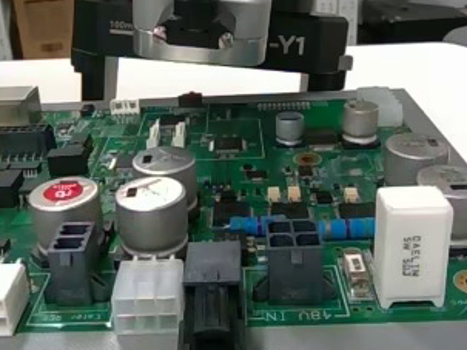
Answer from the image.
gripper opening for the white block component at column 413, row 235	16 mm.
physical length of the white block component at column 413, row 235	25 mm.
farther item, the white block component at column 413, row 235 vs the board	The board.
